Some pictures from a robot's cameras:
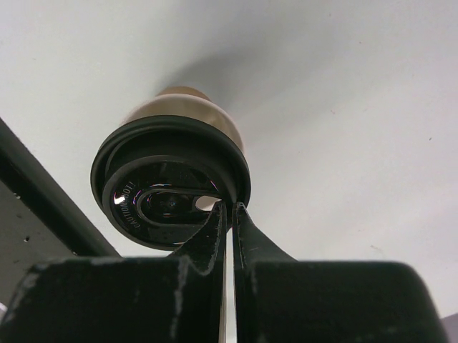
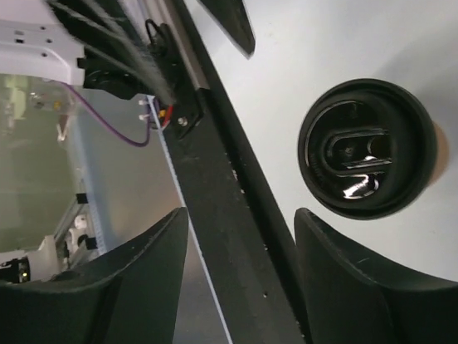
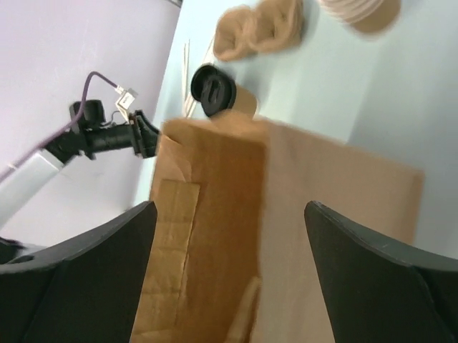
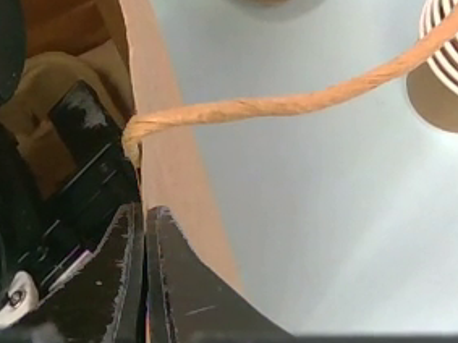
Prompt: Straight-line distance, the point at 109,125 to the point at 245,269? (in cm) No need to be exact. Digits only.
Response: 22

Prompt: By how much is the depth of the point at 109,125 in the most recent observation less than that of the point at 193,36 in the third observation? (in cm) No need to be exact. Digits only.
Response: 57

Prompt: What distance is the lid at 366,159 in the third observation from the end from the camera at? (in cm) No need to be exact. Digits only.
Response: 19

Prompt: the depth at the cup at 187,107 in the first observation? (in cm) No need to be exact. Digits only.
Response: 16

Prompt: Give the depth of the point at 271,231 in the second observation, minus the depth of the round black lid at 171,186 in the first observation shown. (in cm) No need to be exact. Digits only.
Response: 24

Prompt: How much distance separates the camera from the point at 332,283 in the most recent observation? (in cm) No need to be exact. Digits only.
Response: 42

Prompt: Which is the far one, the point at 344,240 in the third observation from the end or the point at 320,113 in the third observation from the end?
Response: point at 320,113 in the third observation from the end

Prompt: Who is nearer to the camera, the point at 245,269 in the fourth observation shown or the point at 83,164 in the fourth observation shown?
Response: point at 83,164 in the fourth observation shown

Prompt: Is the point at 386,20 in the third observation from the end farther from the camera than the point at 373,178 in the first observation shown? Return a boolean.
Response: False

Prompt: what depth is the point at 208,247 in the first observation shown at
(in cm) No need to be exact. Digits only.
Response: 8

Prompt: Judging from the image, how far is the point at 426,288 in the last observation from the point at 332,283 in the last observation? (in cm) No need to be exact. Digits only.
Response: 6

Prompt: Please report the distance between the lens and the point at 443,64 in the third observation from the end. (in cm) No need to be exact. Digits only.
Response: 25

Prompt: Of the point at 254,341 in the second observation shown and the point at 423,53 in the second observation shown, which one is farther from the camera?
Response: point at 254,341 in the second observation shown

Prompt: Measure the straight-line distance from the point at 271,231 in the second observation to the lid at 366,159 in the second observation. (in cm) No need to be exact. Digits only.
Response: 21

